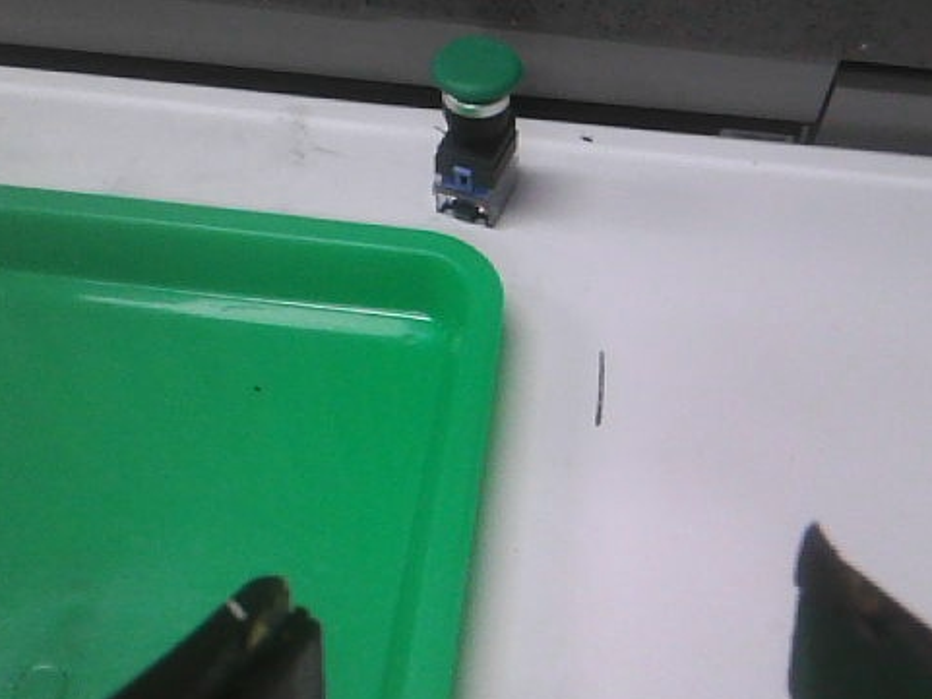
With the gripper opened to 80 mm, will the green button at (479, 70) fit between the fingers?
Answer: Yes.
